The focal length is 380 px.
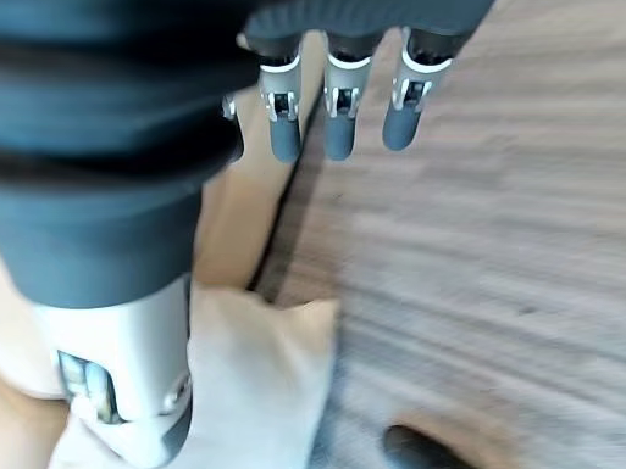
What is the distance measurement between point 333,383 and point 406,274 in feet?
0.725

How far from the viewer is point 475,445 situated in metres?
0.560

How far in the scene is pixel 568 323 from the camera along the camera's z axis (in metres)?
0.559

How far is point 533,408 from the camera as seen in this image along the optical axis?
1.787 ft

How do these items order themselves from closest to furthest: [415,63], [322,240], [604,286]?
[415,63] < [604,286] < [322,240]

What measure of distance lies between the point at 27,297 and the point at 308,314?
63.4 centimetres

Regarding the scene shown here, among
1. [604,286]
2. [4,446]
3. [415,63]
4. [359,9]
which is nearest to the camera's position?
[359,9]

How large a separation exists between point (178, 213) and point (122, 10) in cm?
3.2

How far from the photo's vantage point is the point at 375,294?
68.0 cm

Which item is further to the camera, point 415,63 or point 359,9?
point 415,63

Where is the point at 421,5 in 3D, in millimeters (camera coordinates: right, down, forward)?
(22, -47, 82)

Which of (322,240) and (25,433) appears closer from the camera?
(25,433)

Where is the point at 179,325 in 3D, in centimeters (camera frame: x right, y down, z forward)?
(-2.8, 1.9, 7.7)

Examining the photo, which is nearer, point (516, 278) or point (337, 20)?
point (337, 20)

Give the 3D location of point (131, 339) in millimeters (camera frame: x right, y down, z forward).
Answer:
(-33, 19, 67)

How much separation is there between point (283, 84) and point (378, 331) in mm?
578

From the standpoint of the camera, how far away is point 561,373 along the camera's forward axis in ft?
1.786

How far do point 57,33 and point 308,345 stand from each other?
625 millimetres

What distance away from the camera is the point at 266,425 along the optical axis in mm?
526

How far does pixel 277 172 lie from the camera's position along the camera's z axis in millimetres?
781

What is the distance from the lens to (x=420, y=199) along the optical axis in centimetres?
69.6

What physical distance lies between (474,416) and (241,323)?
0.347 m

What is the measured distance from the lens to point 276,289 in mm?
775
